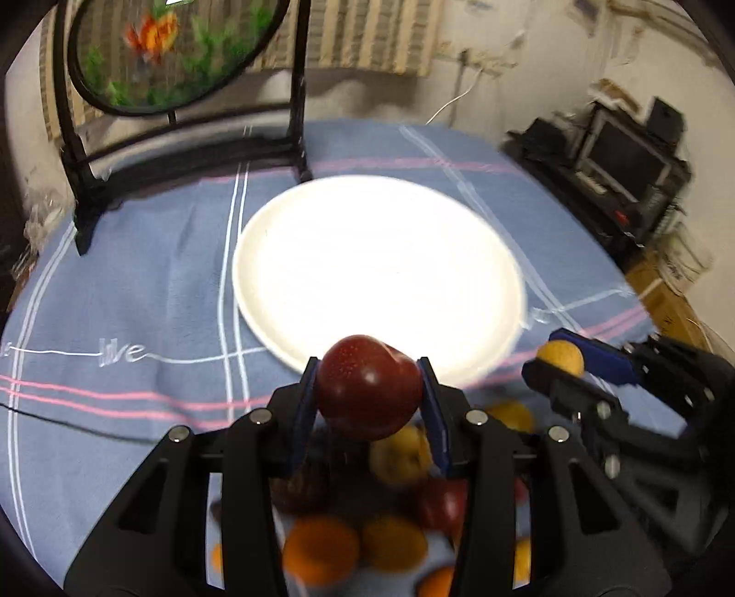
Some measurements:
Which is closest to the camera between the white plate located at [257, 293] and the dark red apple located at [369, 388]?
The dark red apple.
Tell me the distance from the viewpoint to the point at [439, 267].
27.3 cm.
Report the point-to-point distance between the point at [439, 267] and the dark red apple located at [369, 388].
20.3 cm.
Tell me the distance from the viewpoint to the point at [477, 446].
6.8 cm.
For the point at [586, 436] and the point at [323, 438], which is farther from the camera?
The point at [323, 438].
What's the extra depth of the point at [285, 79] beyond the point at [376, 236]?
43.8 cm.
